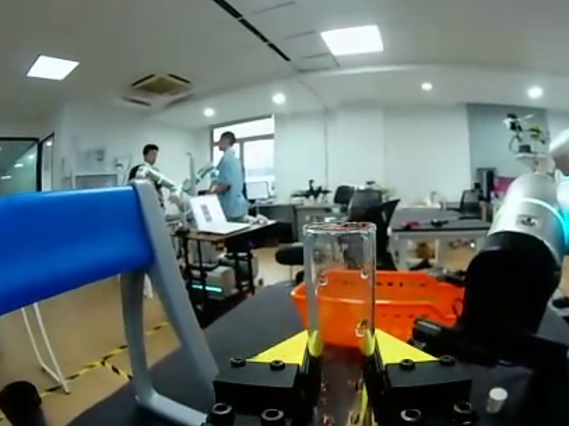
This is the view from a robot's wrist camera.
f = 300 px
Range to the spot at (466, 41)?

approx. 2.42 meters

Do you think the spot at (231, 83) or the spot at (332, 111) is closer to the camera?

the spot at (231, 83)

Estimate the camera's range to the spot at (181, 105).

approx. 4.52 meters

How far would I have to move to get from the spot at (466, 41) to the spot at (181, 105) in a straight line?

approx. 4.23 meters

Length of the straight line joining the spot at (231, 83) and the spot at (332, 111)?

approx. 1.98 meters

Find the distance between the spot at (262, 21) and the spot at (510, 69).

approx. 3.17 meters

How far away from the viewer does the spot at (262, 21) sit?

approx. 2.44 meters

